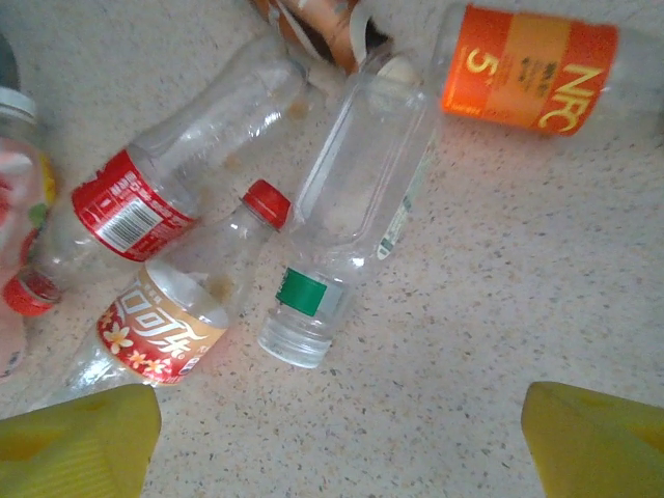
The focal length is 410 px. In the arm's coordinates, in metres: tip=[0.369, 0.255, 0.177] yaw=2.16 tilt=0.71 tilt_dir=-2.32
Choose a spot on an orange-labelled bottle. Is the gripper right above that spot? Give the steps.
Orange-labelled bottle: pixel (529, 67)
Where the gripper would land: (391, 369)
Offset right in the picture ≈ 0.081 m
Offset up in the picture ≈ 0.149 m
Picture right, in the arm's axes = (cos(yaw), sin(yaw)) = (cos(2.16), sin(2.16)) = (-0.556, 0.831)
Picture up, in the arm's axes = (-sin(yaw), cos(yaw)) = (-0.831, -0.556)
Move = offset right * picture right + offset up * picture up = 0.081 * (-0.556, 0.831) + 0.149 * (-0.831, -0.556) = (-0.169, -0.016) m
Goal = tip + move = (0.369, 0.255) + (-0.169, -0.016) = (0.200, 0.239) m
Distance to move = sqrt((-0.169)^2 + (-0.016)^2) = 0.170 m
Lined up (within 0.02 m)? 0.170 >= 0.02, so no
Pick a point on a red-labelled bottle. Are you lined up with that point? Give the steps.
Red-labelled bottle: pixel (156, 197)
Where the gripper would land: (391, 369)
Offset right in the picture ≈ -0.128 m
Offset up in the picture ≈ 0.100 m
Picture right, in the arm's axes = (cos(yaw), sin(yaw)) = (cos(2.16), sin(2.16)) = (-0.556, 0.831)
Picture up, in the arm's axes = (-sin(yaw), cos(yaw)) = (-0.831, -0.556)
Move = offset right * picture right + offset up * picture up = -0.128 * (-0.556, 0.831) + 0.100 * (-0.831, -0.556) = (-0.012, -0.162) m
Goal = tip + move = (0.369, 0.255) + (-0.012, -0.162) = (0.357, 0.093) m
Distance to move = sqrt((-0.012)^2 + (-0.162)^2) = 0.162 m
Lined up (within 0.02 m)? 0.162 >= 0.02, so no
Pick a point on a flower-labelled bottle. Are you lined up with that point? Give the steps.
Flower-labelled bottle: pixel (166, 325)
Where the gripper would land: (391, 369)
Offset right in the picture ≈ -0.114 m
Offset up in the picture ≈ 0.026 m
Picture right, in the arm's axes = (cos(yaw), sin(yaw)) = (cos(2.16), sin(2.16)) = (-0.556, 0.831)
Picture up, in the arm's axes = (-sin(yaw), cos(yaw)) = (-0.831, -0.556)
Move = offset right * picture right + offset up * picture up = -0.114 * (-0.556, 0.831) + 0.026 * (-0.831, -0.556) = (0.042, -0.109) m
Goal = tip + move = (0.369, 0.255) + (0.042, -0.109) = (0.411, 0.146) m
Distance to move = sqrt(0.042^2 + (-0.109)^2) = 0.117 m
Lined up (within 0.02 m)? 0.117 >= 0.02, so no
